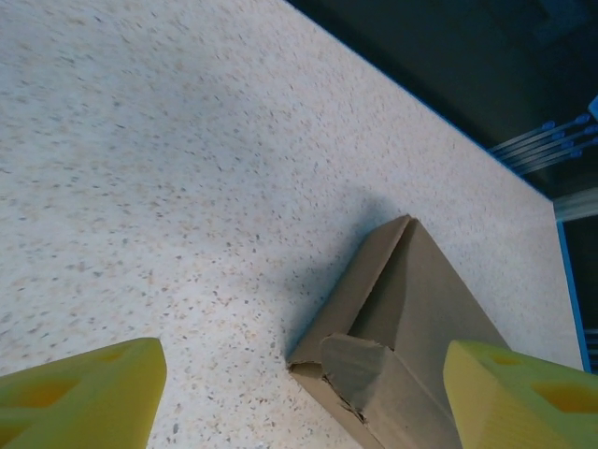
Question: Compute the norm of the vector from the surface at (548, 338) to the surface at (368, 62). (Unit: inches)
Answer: About 20.1 inches

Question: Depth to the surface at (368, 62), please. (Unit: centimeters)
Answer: About 47.8 centimeters

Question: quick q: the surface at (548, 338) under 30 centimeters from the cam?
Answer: Nope

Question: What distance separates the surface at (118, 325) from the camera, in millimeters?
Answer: About 217 millimeters

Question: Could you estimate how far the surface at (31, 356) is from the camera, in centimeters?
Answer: About 18.9 centimeters

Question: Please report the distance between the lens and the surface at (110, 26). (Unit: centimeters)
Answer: About 26.1 centimeters

